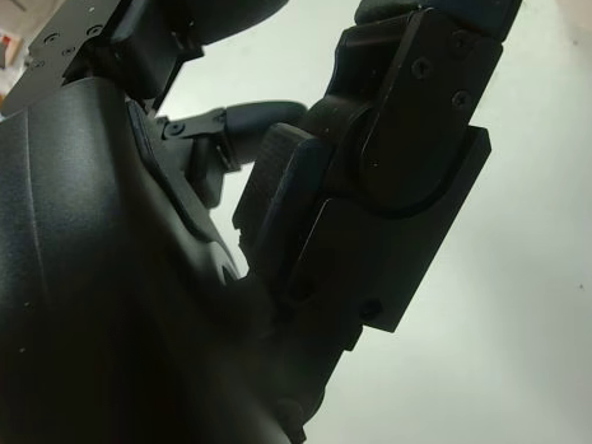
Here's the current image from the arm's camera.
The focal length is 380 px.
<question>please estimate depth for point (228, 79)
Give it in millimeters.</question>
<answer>about 389 mm</answer>
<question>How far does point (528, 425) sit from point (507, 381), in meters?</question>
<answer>about 0.016 m</answer>
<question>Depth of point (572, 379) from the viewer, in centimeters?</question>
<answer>about 15.7 cm</answer>
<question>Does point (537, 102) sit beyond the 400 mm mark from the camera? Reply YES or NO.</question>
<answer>NO</answer>
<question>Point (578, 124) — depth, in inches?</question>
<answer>about 6.8 in</answer>
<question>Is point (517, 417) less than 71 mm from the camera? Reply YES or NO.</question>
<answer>NO</answer>
